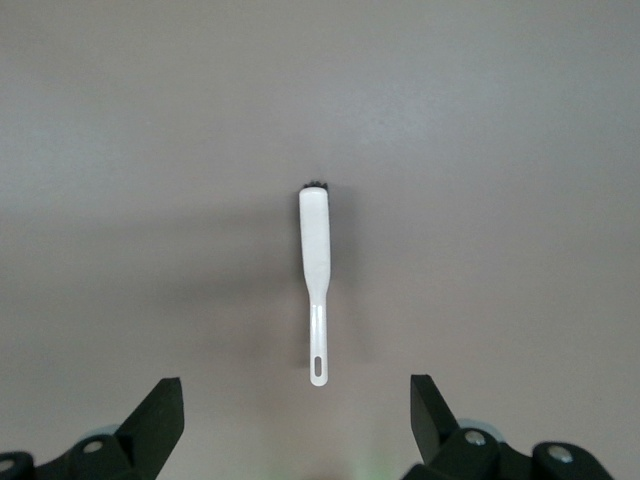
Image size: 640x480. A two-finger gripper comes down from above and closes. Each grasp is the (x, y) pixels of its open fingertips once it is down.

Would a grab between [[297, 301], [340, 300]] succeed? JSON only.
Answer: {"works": true}

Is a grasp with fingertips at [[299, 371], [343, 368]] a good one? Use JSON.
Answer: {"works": false, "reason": "off_balance"}

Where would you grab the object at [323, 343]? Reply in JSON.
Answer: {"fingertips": [[300, 280], [336, 279]]}

